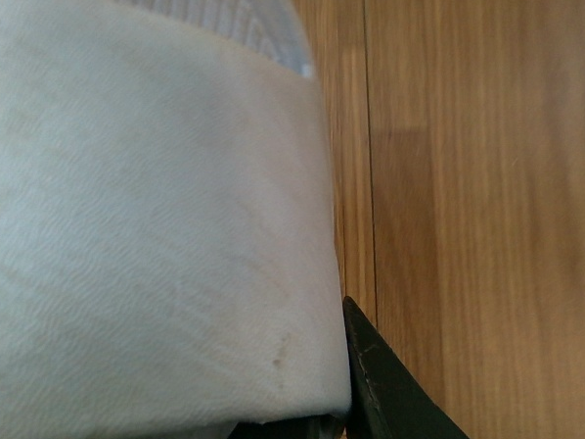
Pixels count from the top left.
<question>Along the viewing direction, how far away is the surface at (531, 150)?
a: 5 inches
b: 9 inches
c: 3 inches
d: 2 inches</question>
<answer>b</answer>
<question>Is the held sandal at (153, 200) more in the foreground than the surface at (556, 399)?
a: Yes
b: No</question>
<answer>a</answer>
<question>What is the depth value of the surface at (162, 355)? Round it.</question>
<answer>2 inches</answer>
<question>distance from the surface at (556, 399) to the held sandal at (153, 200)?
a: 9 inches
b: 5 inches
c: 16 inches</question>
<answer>a</answer>
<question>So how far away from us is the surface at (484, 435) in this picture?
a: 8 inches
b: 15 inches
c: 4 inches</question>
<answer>a</answer>
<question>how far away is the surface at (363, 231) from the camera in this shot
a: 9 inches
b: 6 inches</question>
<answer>a</answer>
